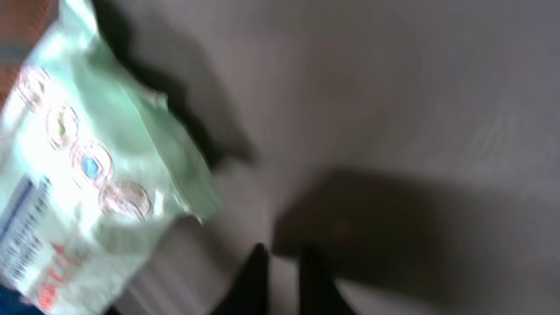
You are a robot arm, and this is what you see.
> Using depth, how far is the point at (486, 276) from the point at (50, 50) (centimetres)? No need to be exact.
15 cm
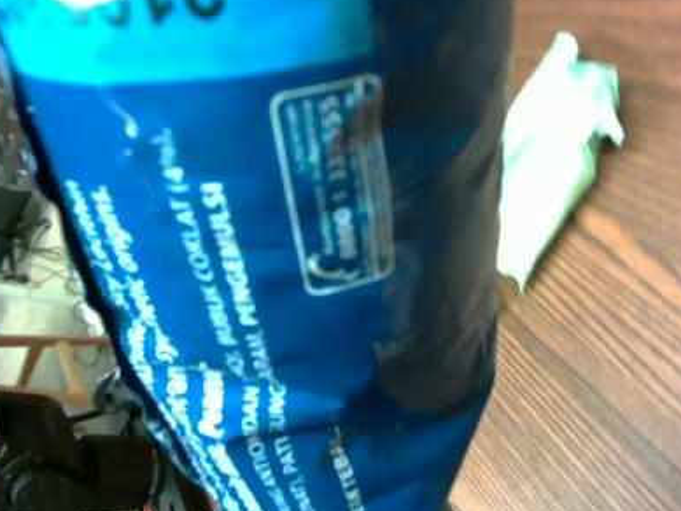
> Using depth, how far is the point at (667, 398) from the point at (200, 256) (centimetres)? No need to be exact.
28 cm
